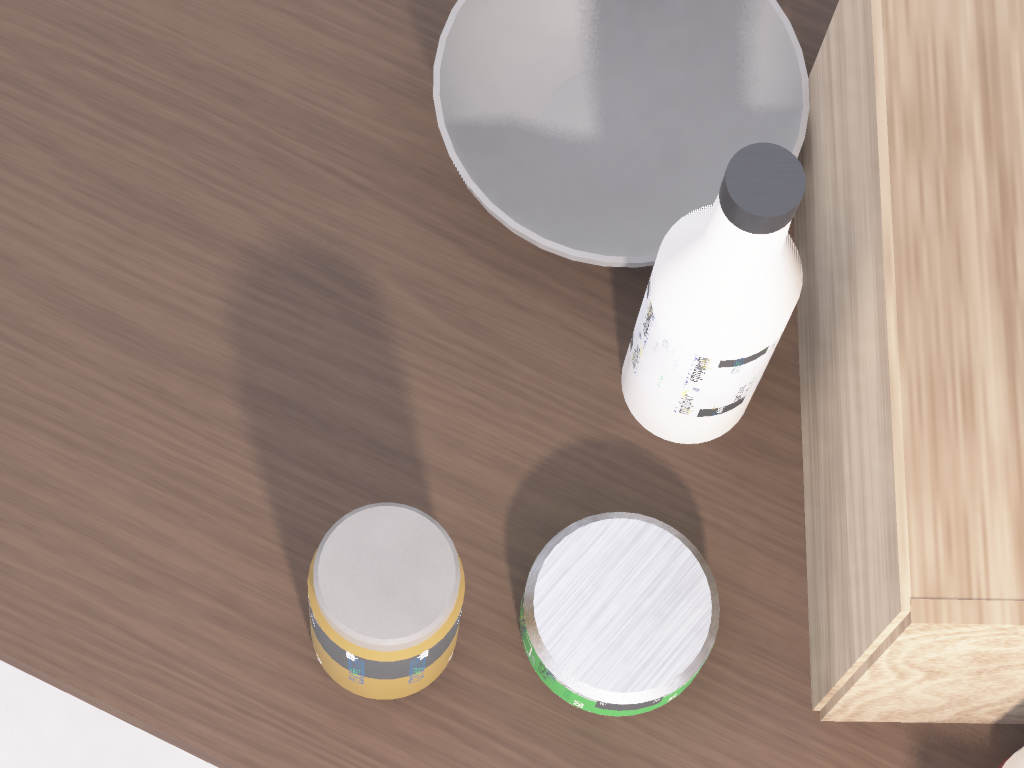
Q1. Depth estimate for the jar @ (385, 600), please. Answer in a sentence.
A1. Along the camera's viewing axis, the jar @ (385, 600) is 38.4in out.

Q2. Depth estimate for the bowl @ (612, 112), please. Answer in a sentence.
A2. Along the camera's viewing axis, the bowl @ (612, 112) is 45.6in out.

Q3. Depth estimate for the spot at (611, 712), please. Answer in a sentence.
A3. Along the camera's viewing axis, the spot at (611, 712) is 41.7in out.

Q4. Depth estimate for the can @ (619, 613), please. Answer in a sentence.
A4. Along the camera's viewing axis, the can @ (619, 613) is 41.3in out.

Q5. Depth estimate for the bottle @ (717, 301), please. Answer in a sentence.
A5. Along the camera's viewing axis, the bottle @ (717, 301) is 38.0in out.

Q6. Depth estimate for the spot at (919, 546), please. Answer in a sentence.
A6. Along the camera's viewing axis, the spot at (919, 546) is 35.7in out.

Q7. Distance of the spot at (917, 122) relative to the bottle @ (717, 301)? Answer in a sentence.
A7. Measured in 3D, the distance from the bottle @ (717, 301) to the spot at (917, 122) is 4.2in.

